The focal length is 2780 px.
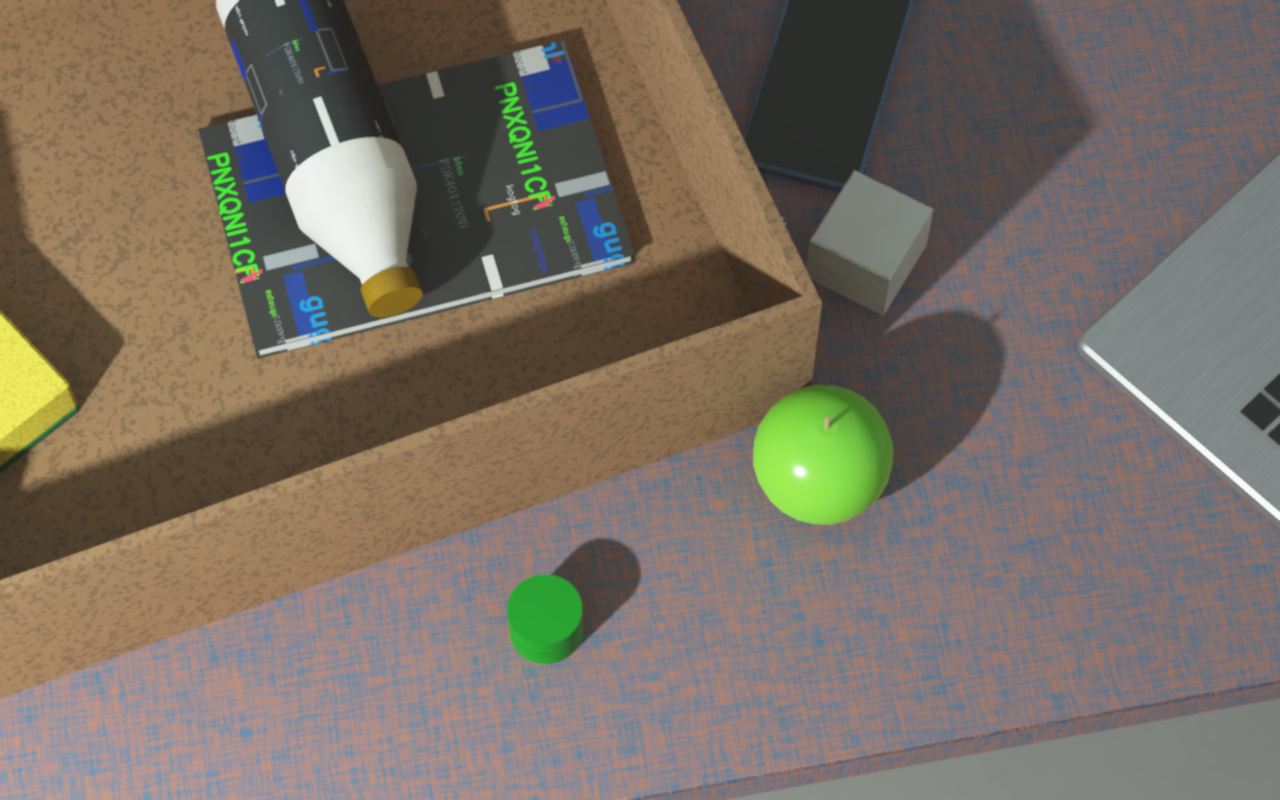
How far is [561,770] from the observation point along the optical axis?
140.2 cm

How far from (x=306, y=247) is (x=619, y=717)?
316 millimetres

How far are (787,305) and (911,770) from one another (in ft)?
2.744

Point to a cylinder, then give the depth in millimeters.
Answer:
(545, 619), 1407 millimeters

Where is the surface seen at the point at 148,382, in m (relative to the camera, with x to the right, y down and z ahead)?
(-0.264, -0.009, 1.493)

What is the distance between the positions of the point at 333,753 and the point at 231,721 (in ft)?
0.181

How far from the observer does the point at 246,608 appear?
4.717ft

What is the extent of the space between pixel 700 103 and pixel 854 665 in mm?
303

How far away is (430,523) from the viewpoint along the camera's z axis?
143.4 centimetres

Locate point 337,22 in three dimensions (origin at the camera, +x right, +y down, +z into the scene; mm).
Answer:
(-164, -204, 1507)

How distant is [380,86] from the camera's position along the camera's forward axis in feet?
5.126

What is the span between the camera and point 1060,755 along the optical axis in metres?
2.143

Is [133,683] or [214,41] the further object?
[214,41]

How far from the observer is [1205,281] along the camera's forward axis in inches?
59.48

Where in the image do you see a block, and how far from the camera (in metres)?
(868, 242), 1.486 metres

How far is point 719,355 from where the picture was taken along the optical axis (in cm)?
139.0

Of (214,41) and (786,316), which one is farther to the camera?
(214,41)

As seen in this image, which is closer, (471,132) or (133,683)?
(133,683)

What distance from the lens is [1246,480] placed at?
1.459 metres
